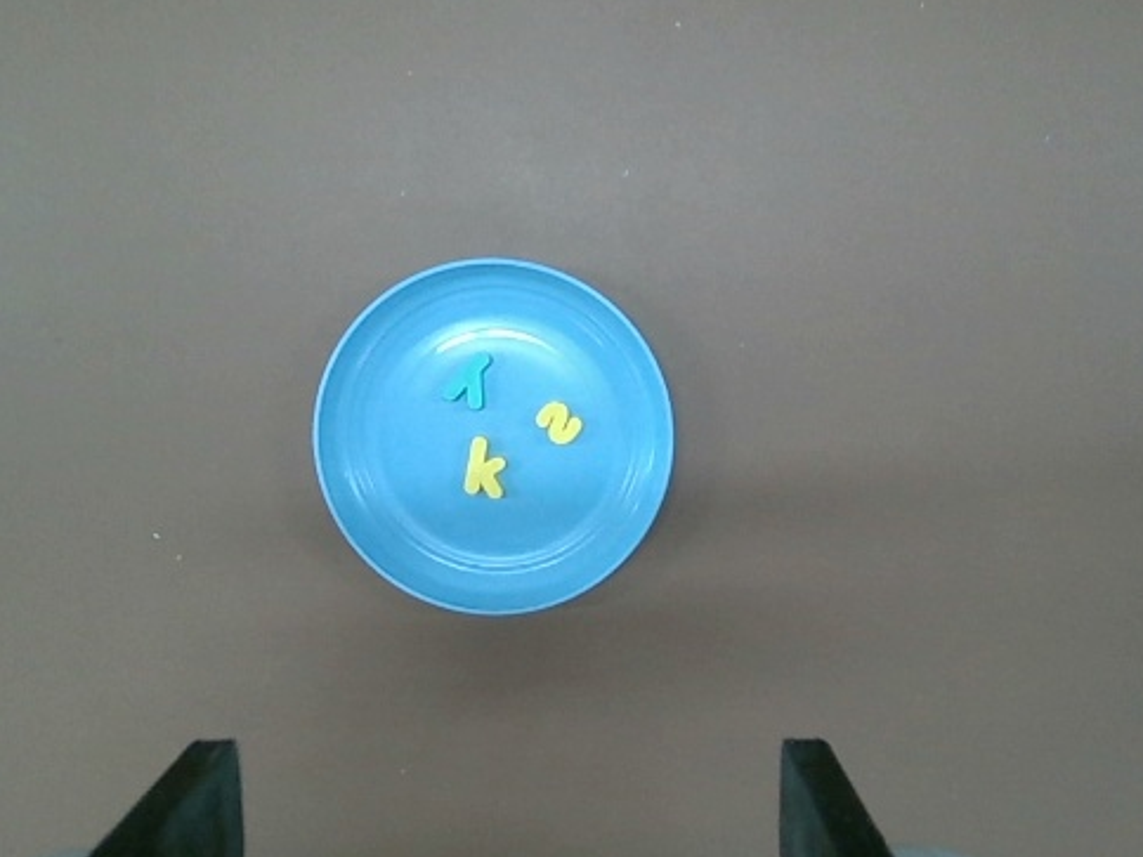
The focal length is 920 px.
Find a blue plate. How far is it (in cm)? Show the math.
Location: (494, 421)
Endpoints: (312, 436), (671, 436)
Apparent size = 671 − 312 = 359 px
Actual size ≈ 19.7 cm
Distance = focal length × actual size / apparent size = 920 × 19.7 / 359 = 50.5 cm
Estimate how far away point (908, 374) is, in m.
0.522
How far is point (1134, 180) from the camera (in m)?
0.509
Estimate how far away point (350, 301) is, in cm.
51.9
